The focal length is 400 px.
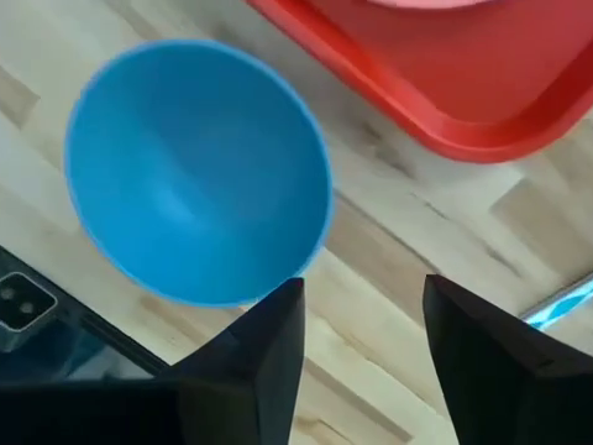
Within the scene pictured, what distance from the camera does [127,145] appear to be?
0.829 ft

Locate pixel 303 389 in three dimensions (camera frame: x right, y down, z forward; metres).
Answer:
(0.006, 0.144, 0.347)

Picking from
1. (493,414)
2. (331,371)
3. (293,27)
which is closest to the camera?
(493,414)

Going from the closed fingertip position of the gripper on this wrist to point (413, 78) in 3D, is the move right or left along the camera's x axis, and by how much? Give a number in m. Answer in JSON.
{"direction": "right", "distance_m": 0.055}

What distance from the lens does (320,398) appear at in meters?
0.347

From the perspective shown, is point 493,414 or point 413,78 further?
point 413,78

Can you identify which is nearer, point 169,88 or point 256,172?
point 169,88

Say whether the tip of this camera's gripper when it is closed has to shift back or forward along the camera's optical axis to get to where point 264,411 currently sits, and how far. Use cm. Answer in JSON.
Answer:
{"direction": "back", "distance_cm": 4.5}

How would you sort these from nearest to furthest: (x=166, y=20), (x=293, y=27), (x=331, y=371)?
1. (x=293, y=27)
2. (x=166, y=20)
3. (x=331, y=371)

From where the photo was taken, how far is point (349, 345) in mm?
324

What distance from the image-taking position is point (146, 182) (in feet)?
0.893

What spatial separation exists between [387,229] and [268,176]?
9.2 centimetres

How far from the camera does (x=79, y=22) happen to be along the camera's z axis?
0.902 feet

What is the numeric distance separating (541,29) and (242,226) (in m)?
0.223

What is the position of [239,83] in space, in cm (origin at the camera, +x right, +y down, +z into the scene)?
(-3.1, -7.7, 22.6)

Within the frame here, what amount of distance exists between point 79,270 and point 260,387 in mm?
331

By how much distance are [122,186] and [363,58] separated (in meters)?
0.168

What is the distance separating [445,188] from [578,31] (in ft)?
0.389

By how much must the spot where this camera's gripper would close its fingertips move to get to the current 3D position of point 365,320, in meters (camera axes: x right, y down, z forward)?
(0.036, 0.058, 0.206)

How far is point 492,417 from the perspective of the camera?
6.8cm

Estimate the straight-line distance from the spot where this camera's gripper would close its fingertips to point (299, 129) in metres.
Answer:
0.130

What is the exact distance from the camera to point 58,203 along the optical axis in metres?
0.324

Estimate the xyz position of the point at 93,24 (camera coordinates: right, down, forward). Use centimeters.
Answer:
(-13.3, -13.0, 27.3)

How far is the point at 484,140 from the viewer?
0.242 m

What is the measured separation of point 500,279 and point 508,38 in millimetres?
162

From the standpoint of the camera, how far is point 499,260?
0.279 metres

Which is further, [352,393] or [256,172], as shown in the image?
[352,393]
